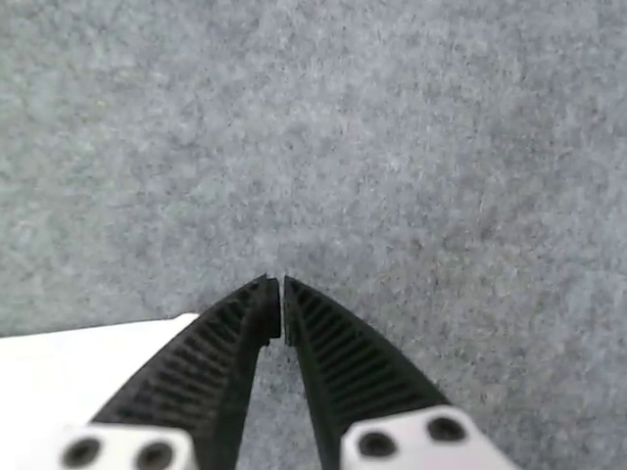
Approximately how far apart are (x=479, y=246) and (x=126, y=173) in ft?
0.371

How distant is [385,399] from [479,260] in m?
0.077

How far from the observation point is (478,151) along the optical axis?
147 millimetres

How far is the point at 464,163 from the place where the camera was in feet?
0.480

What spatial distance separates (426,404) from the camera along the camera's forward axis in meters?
0.084

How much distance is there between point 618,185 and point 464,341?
0.252 ft

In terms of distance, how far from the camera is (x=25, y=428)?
0.128 metres

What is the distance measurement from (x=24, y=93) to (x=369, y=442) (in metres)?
0.129

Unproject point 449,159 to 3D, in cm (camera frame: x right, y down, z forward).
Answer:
(4.6, -2.3, 14.5)

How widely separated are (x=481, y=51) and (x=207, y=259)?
111 millimetres

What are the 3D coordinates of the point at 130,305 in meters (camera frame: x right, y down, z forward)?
(-0.052, 0.023, 0.132)

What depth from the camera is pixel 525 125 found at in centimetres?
14.9

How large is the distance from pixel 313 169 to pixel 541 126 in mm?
79

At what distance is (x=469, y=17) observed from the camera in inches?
5.77

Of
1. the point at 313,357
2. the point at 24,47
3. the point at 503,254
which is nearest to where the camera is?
the point at 313,357

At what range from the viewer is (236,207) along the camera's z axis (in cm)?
13.6

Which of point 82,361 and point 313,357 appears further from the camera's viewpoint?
point 82,361

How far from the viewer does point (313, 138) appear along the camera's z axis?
13.9 centimetres

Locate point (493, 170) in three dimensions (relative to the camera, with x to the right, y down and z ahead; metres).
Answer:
(0.061, -0.019, 0.148)

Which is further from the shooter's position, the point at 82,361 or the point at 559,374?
the point at 559,374

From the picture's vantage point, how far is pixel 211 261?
135 millimetres

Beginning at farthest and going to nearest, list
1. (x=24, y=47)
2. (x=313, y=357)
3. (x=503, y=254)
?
(x=503, y=254), (x=24, y=47), (x=313, y=357)

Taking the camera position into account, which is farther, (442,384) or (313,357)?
(442,384)
